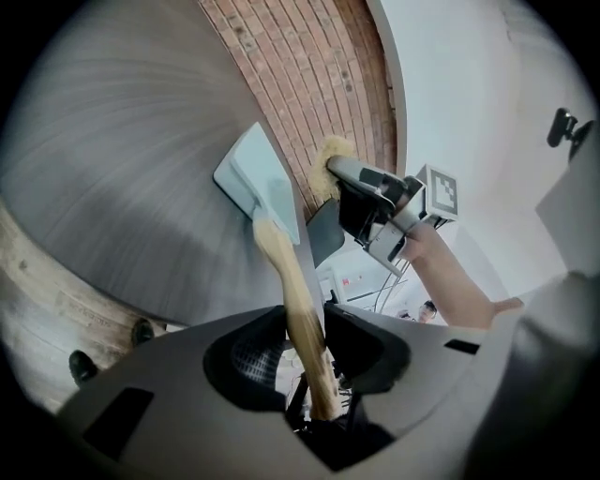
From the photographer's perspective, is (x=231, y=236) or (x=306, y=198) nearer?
(x=231, y=236)

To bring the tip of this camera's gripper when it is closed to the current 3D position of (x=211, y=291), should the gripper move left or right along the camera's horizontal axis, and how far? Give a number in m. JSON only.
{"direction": "left", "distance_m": 0.071}

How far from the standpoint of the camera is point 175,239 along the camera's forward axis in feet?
0.226

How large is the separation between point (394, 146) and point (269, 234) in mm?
1041

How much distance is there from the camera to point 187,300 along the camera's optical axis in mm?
65

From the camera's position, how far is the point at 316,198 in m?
0.957

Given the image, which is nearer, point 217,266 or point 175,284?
point 175,284

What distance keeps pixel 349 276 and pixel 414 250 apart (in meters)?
1.788

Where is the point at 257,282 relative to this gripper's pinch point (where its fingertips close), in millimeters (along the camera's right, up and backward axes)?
(-57, 6, -35)

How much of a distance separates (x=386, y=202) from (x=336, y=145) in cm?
10.8

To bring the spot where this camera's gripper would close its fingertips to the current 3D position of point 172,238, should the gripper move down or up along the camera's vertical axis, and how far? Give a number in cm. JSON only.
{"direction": "up", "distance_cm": 5.4}

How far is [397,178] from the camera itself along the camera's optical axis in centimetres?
15.0

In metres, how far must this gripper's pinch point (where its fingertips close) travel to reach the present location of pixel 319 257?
1.056

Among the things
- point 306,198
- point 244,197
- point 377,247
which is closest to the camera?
point 244,197

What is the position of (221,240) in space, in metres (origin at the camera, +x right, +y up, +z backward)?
(-0.069, -0.001, -0.112)

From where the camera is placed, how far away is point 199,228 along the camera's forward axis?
0.298 ft

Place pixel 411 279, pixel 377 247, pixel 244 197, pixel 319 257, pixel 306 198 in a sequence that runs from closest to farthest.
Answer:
1. pixel 244 197
2. pixel 377 247
3. pixel 306 198
4. pixel 319 257
5. pixel 411 279

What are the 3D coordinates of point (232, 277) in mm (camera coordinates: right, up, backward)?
(-59, -33, -111)

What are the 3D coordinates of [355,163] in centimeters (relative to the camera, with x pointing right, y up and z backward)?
(6.7, 9.6, -16.1)

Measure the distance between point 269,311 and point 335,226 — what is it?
3.301 feet

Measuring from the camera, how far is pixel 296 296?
9.7cm

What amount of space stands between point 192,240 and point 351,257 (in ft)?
5.093

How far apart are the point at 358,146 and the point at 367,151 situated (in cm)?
6.8

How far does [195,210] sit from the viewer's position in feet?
0.298

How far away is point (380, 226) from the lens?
17.5 centimetres

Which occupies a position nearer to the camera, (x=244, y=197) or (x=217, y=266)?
(x=217, y=266)

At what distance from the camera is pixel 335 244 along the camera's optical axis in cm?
121.5
